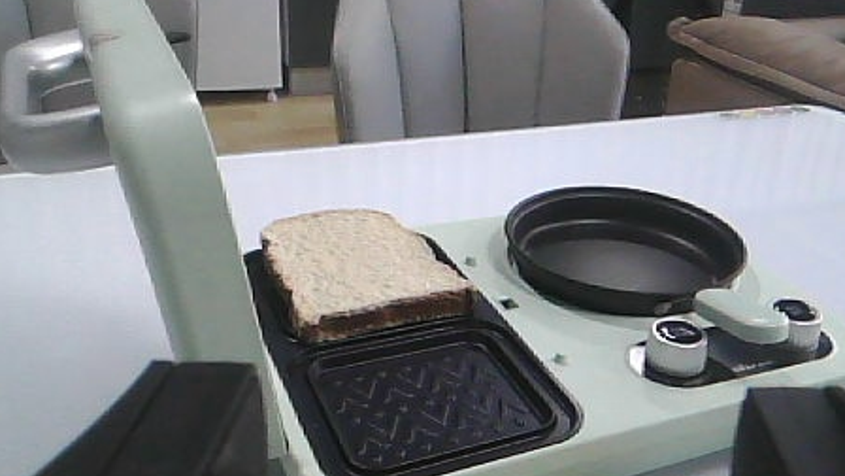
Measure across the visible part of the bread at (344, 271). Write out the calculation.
Physical size: about 10.0 cm
Edges: (277, 285), (433, 254)
Apparent size = sqrt((433 - 277)^2 + (285 - 254)^2) = 159 px
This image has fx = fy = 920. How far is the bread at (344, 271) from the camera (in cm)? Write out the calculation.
Distance = focal length * physical size / apparent size = 920 * 10.0 / 159 = 57.9 cm
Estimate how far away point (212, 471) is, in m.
0.090
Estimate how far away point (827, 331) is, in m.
0.574
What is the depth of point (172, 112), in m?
0.320
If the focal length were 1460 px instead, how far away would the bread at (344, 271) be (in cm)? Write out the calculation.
Distance = focal length * physical size / apparent size = 1460 * 10.0 / 159 = 91.8 cm
